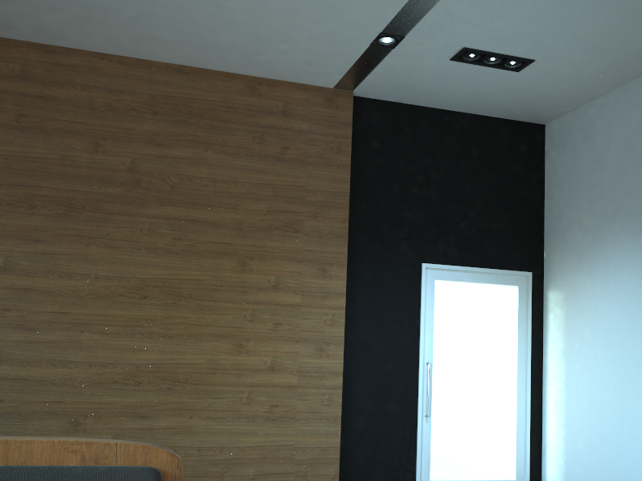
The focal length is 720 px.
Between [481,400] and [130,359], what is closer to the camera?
[130,359]

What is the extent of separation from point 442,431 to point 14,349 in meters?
3.85

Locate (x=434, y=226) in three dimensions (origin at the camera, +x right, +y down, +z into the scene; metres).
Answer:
(1.10, -0.14, 6.97)

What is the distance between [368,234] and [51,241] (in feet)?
9.13

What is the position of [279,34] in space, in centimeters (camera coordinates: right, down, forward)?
(-32, -160, 571)

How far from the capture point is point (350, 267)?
6.66 meters

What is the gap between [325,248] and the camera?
6.52 metres

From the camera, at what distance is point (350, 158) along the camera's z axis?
6.71 m

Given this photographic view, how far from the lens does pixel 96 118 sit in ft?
20.0

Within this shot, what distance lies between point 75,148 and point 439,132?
11.1 feet

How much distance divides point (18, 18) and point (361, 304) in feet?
12.1

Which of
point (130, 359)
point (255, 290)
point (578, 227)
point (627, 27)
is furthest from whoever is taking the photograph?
point (578, 227)

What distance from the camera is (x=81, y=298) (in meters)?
5.85

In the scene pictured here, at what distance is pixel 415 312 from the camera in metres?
6.78

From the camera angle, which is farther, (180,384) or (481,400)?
(481,400)

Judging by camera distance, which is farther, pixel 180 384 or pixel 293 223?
pixel 293 223

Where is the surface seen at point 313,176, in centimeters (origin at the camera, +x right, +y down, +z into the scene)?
(-7, -58, 658)

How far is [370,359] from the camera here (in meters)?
6.58

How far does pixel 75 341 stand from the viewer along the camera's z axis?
5.79 m

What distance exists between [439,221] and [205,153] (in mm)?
2331

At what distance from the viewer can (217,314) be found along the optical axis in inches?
242

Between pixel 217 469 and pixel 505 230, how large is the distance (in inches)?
142

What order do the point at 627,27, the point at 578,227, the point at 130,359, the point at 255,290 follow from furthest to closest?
the point at 578,227
the point at 255,290
the point at 130,359
the point at 627,27
